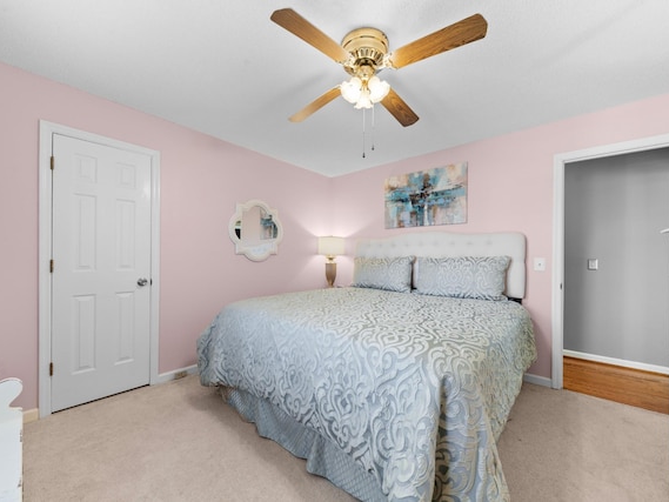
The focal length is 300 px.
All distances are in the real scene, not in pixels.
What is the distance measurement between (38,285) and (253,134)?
6.61ft

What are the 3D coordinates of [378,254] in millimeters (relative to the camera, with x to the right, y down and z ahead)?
(532, 45, 3724)

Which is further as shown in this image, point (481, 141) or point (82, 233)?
point (481, 141)

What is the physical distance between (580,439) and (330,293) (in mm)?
1951

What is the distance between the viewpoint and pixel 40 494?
1379 millimetres

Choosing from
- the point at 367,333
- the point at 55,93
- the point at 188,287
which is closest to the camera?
the point at 367,333

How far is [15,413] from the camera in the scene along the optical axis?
1.00 m

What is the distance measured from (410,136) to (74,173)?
110 inches

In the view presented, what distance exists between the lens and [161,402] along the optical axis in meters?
2.26

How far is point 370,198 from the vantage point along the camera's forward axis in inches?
154

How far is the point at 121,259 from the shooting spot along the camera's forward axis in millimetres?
2424

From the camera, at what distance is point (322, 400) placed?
1399 mm

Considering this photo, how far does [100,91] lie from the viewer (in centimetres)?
220

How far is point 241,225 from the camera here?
327 centimetres

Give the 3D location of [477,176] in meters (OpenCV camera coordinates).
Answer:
(1.43, -0.74, 3.04)

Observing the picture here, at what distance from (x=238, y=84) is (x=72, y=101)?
1223mm

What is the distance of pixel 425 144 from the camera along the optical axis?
10.2ft

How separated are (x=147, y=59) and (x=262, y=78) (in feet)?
2.24

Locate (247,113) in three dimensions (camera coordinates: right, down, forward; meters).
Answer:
(-0.72, -1.13, 2.50)

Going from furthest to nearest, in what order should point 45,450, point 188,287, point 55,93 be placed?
1. point 188,287
2. point 55,93
3. point 45,450

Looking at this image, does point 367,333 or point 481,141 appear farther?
point 481,141

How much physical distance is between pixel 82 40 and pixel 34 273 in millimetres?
1493

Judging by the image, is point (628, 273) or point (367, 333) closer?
point (367, 333)
